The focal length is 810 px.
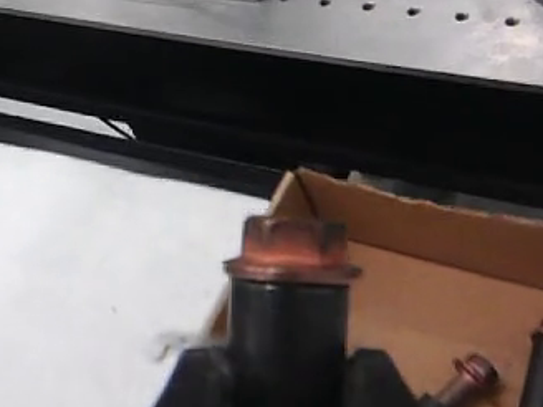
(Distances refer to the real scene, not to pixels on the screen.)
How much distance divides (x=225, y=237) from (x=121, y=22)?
0.143 m

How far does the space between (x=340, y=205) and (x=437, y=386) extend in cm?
9.1

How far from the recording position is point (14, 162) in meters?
0.494

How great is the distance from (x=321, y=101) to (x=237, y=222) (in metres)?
0.079

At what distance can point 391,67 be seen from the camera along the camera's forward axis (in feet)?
1.286

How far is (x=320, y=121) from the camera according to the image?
1.454 feet

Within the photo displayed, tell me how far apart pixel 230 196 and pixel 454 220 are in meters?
0.137

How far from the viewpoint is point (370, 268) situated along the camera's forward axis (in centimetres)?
38.6

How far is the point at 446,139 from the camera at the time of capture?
40.7cm

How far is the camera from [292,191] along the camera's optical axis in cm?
37.0

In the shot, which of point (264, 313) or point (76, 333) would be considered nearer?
point (264, 313)

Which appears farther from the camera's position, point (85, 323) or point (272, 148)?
point (272, 148)

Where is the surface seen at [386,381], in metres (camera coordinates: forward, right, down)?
(0.107, 0.015, 0.024)

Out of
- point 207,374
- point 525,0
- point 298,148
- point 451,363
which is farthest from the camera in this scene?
point 298,148

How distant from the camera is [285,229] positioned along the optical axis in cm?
11.3

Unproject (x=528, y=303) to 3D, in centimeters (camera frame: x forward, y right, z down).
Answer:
(35.6, 11.3, 4.4)

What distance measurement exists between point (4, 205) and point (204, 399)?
403mm

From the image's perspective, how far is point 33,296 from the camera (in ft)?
1.397

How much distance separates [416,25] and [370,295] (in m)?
0.137

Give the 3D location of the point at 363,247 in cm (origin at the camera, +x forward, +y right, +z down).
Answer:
(39.4, 4.5, 2.1)

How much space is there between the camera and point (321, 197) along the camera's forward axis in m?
0.375

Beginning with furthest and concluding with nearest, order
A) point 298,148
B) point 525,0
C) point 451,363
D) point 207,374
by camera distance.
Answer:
1. point 298,148
2. point 525,0
3. point 451,363
4. point 207,374
